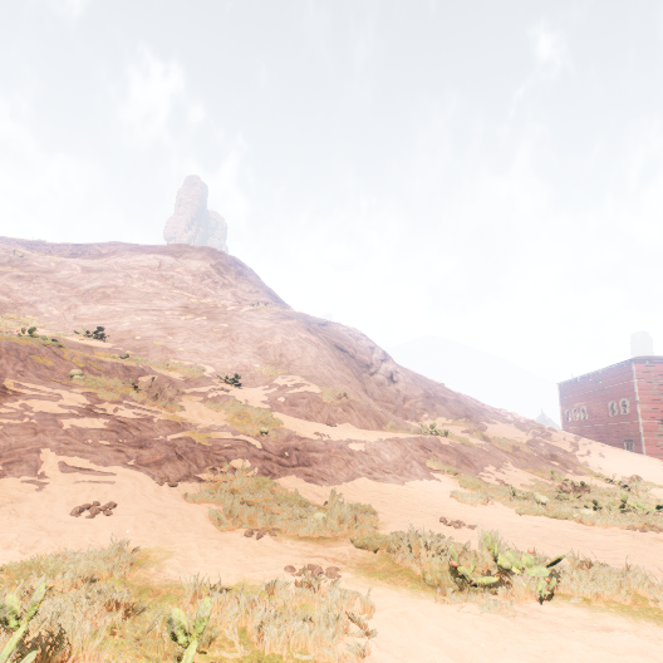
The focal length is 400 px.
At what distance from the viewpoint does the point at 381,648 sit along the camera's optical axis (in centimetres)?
249

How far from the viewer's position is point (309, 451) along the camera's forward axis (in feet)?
32.6

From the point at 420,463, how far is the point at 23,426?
10.0m

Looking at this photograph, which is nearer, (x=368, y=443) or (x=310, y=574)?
(x=310, y=574)

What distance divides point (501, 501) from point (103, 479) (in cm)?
873

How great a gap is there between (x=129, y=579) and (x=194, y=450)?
5.26m

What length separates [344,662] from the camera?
2.29 m

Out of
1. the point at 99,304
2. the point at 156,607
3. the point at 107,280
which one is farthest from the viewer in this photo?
the point at 107,280

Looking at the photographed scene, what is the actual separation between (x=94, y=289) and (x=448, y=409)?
2357cm

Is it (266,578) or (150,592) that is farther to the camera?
(266,578)

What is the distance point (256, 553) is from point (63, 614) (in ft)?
8.22

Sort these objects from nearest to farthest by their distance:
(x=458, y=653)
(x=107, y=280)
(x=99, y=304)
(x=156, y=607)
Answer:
(x=458, y=653) → (x=156, y=607) → (x=99, y=304) → (x=107, y=280)

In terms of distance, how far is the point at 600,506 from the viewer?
8.54m

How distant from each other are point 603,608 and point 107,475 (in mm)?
7191

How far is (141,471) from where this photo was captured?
729cm

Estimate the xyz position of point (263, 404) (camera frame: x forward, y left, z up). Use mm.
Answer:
(13250, 2306, -2506)

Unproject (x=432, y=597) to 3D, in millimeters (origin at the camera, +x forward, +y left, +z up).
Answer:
(3406, -885, -2346)

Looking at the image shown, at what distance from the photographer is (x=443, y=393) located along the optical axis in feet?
96.0

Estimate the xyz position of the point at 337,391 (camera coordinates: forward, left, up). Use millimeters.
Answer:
(15456, -198, -2372)

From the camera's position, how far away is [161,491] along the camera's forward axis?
6.81 metres

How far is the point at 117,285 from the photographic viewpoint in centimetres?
2511

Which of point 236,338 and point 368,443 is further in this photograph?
point 236,338

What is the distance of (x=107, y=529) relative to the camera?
4.90 meters
